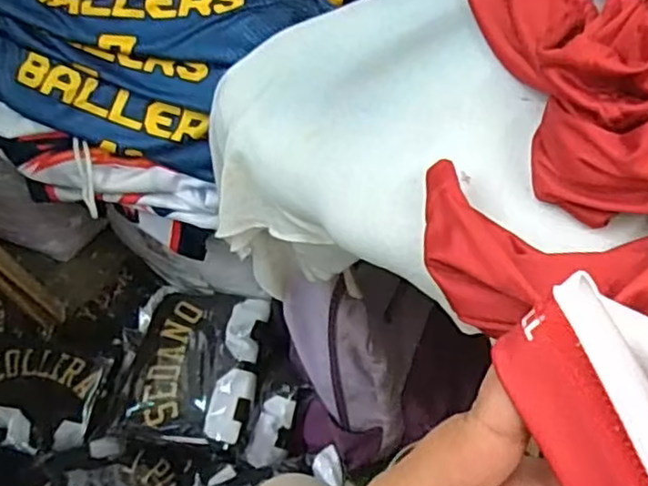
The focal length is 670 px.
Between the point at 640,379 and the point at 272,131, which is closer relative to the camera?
the point at 640,379

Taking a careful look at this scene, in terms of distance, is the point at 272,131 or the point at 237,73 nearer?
the point at 272,131

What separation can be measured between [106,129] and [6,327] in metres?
0.513

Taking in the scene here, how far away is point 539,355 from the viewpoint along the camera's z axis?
178 millimetres

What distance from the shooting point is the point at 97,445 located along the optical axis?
1.056m

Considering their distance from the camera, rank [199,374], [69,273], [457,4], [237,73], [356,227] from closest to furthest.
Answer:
[356,227] < [457,4] < [237,73] < [199,374] < [69,273]

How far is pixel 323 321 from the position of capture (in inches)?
32.31

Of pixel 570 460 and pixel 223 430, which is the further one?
pixel 223 430

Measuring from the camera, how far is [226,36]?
789 millimetres

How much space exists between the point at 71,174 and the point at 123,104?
125mm

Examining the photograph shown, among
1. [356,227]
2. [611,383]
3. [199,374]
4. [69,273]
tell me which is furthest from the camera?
[69,273]

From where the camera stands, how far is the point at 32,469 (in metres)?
1.089

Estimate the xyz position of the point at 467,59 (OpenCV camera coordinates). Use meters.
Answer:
(0.097, -0.123, 0.442)

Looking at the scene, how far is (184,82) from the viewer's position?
0.806 meters

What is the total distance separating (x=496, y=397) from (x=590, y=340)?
0.030 m

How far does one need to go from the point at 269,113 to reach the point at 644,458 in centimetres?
41.8

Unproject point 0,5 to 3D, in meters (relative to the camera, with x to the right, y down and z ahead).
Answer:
(-0.415, -0.307, 0.885)

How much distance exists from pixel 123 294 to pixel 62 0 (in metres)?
0.540

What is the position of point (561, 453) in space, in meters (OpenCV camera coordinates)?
(0.064, 0.057, 0.179)

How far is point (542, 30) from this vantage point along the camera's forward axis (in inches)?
16.20

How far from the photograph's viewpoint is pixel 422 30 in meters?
0.501

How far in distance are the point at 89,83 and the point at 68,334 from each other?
0.557 metres

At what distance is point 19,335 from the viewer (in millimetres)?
1181
